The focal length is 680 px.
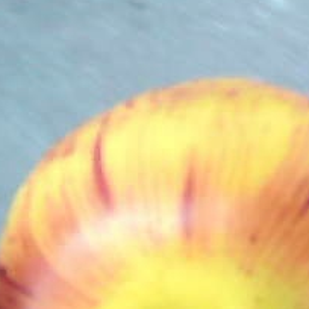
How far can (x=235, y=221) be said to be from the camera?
7.7cm

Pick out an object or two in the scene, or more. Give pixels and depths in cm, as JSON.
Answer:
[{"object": "apple", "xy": [219, 286], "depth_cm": 7.8}]

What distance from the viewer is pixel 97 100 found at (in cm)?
32.7

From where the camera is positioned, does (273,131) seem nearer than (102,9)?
Yes

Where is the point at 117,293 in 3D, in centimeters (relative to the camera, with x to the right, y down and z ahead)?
(-0.4, 1.6, 8.0)

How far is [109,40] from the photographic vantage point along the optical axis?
0.330m

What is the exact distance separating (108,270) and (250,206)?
0.70 inches

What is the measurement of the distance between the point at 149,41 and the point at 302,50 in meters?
0.074

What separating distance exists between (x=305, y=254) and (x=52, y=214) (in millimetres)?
31

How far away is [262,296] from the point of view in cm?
7.6

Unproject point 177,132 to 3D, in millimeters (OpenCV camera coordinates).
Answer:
(3, -3, 82)

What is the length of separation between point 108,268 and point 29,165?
252 mm

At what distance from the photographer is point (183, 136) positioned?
0.081 m

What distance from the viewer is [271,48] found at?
32.2 centimetres

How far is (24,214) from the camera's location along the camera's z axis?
89mm

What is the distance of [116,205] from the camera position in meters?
0.080

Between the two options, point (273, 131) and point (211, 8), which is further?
point (211, 8)
